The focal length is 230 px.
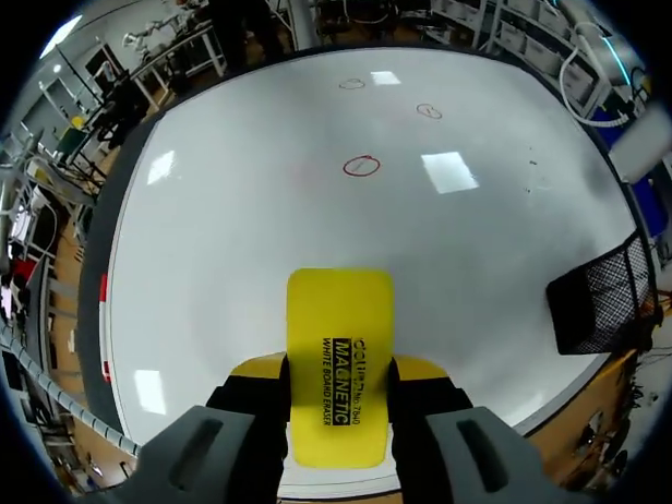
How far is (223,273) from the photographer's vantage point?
0.578 ft

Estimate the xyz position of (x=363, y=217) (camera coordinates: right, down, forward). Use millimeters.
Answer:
(22, -27, 180)

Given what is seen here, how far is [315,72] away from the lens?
0.278 m

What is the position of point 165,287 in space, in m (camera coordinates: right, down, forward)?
(-0.167, 0.033, 0.178)

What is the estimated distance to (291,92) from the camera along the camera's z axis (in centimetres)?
26.1

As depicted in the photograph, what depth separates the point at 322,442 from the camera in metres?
0.079

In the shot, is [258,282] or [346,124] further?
[346,124]

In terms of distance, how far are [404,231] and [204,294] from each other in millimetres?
172

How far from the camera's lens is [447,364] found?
134 mm

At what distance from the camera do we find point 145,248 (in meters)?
0.198

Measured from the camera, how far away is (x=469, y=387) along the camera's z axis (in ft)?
0.410

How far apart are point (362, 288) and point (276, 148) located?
18.7 centimetres

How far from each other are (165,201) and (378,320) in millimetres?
273

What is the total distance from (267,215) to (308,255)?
0.176 ft

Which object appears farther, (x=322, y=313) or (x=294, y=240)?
(x=294, y=240)

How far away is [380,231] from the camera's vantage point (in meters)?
0.174

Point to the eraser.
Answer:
[339,318]

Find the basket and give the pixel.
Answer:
(596, 297)
